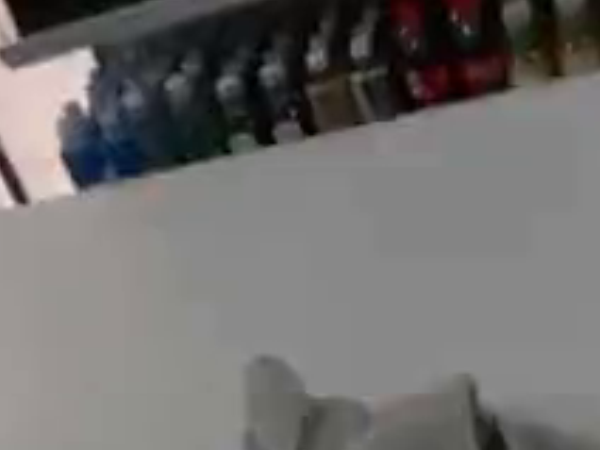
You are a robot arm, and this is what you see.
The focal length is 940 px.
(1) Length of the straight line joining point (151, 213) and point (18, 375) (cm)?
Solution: 14.9 centimeters
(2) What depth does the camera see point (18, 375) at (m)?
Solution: 0.468 meters
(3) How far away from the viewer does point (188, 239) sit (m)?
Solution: 0.534 meters
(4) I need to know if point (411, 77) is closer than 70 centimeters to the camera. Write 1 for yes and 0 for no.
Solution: 0
